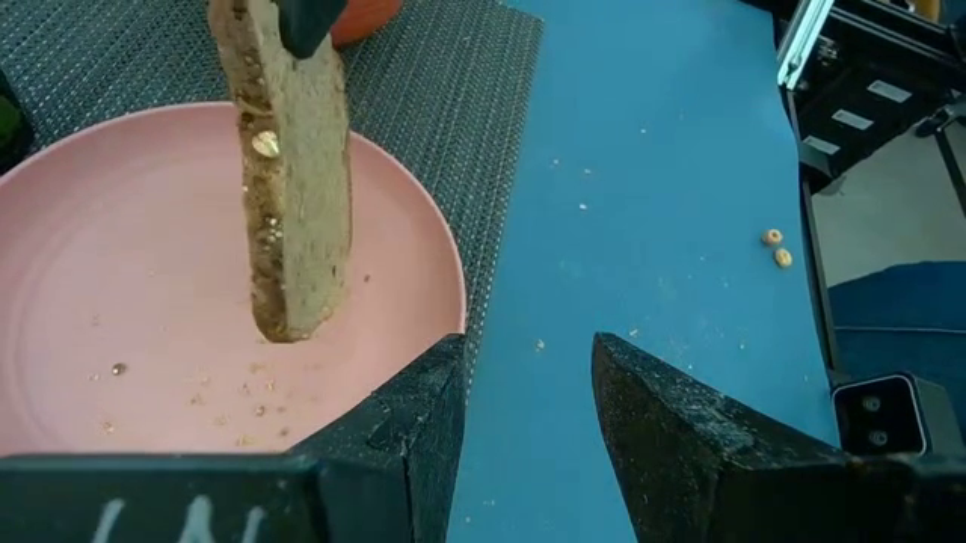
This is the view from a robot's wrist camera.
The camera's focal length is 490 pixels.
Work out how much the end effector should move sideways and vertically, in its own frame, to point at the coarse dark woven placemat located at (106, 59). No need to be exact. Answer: 0.22 m to the left and 0.08 m up.
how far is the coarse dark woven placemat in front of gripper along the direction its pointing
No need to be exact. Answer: Approx. 0.19 m.
